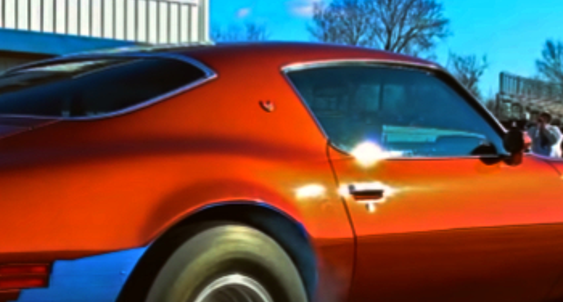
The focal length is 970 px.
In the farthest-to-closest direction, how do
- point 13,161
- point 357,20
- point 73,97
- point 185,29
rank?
point 357,20 > point 185,29 > point 73,97 > point 13,161

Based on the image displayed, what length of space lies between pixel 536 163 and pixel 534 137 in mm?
10998

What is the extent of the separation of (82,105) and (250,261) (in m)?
0.84

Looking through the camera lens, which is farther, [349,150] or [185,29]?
[185,29]

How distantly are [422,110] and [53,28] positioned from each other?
41.8 ft

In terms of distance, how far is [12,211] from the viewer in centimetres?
272

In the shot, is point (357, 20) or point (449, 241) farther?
point (357, 20)

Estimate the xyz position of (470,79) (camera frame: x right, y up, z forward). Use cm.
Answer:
(1162, 438, 6105)

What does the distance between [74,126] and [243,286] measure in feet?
2.49

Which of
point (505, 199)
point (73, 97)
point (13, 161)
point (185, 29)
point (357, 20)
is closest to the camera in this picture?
point (13, 161)

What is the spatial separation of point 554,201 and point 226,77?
174cm

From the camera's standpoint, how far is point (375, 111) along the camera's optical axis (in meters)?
4.11

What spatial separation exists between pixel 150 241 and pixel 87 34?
46.1 ft

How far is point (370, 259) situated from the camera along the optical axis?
357cm

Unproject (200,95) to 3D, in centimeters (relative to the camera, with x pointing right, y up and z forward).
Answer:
(-29, 19, 342)

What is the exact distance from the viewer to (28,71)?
4.16 meters

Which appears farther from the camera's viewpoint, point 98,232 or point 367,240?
point 367,240

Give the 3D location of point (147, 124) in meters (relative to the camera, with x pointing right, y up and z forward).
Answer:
(-0.45, 0.09, 3.21)

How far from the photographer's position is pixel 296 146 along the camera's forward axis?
3.51 meters

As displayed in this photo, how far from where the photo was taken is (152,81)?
137 inches

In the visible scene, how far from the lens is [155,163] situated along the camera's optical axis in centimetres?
304

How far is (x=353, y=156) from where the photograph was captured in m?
3.68

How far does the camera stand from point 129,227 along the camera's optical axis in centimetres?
289
